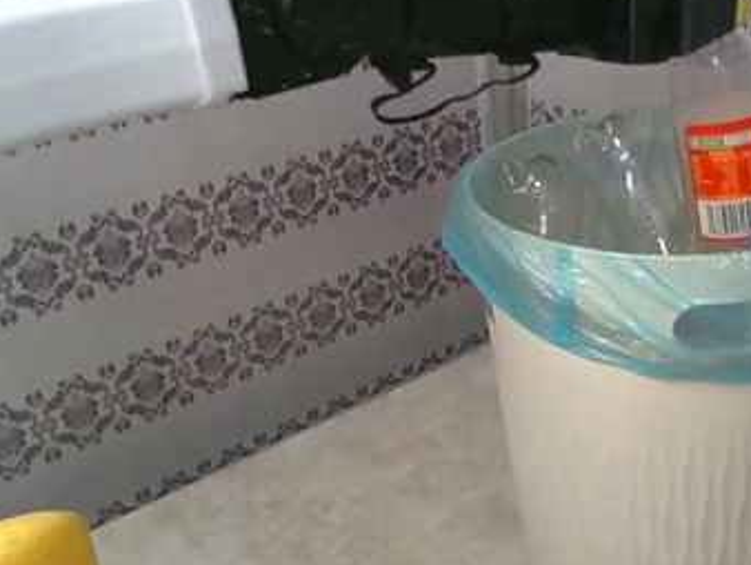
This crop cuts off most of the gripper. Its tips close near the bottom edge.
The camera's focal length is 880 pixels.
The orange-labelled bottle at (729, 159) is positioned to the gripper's right.
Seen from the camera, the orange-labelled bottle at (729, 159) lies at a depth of four hundred ninety-five millimetres.
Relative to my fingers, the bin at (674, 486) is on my right.
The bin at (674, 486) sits four hundred eighty-one millimetres from the camera.
